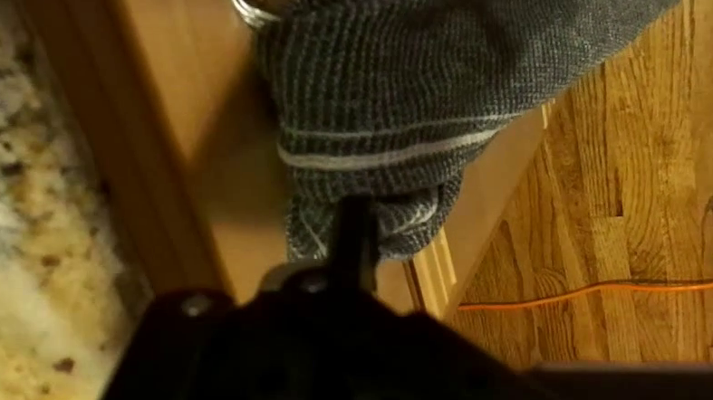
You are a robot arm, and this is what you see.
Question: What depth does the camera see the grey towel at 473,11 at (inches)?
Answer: 10.6 inches

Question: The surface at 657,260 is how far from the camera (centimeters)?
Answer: 111.3 centimeters

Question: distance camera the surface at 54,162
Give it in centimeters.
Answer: 14.2 centimeters

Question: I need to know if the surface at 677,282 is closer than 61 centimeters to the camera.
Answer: Nope

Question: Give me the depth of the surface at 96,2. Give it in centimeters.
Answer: 18.6 centimeters

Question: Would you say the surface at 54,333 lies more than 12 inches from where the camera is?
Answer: Nope

